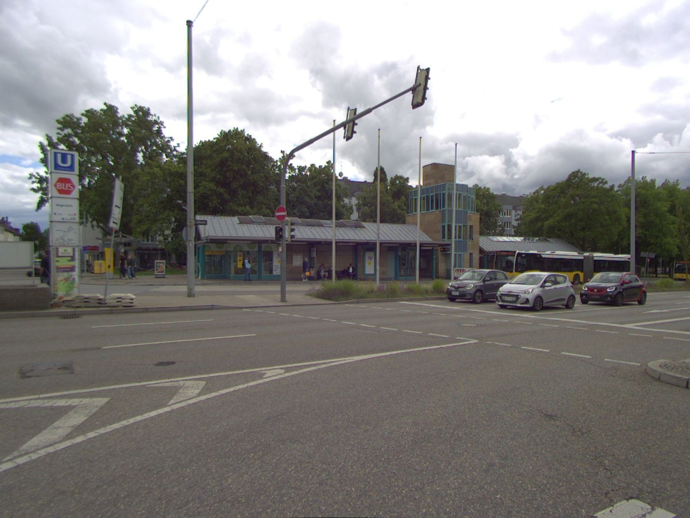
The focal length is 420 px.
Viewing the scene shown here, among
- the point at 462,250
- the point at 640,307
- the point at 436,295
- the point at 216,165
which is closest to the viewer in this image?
the point at 640,307

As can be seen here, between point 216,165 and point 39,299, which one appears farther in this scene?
point 216,165

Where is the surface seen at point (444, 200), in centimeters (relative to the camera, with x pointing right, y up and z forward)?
(932, 522, 3999)

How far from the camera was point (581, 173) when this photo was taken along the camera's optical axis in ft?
177

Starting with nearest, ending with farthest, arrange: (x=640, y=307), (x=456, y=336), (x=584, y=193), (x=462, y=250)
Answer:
(x=456, y=336), (x=640, y=307), (x=462, y=250), (x=584, y=193)

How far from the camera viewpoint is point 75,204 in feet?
45.4

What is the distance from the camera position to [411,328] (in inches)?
385

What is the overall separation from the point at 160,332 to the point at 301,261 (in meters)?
22.1

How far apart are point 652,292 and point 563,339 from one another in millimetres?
26524

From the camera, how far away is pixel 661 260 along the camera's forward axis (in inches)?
2742

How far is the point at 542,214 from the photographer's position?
191 ft

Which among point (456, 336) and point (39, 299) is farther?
point (39, 299)

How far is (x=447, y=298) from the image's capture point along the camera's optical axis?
19.9 metres

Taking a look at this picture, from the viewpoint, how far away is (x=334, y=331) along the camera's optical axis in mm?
9109

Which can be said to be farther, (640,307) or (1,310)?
(640,307)

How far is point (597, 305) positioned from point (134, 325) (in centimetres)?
1736

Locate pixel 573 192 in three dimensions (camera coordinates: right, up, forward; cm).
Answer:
(2780, 779, 5221)

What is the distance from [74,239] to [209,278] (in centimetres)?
1215

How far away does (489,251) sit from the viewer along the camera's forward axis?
145ft

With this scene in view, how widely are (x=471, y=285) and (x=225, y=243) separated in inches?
739

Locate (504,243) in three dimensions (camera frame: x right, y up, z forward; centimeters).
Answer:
(1772, 166, 4766)

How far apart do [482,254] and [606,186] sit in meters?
20.3

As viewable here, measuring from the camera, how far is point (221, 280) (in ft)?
85.4
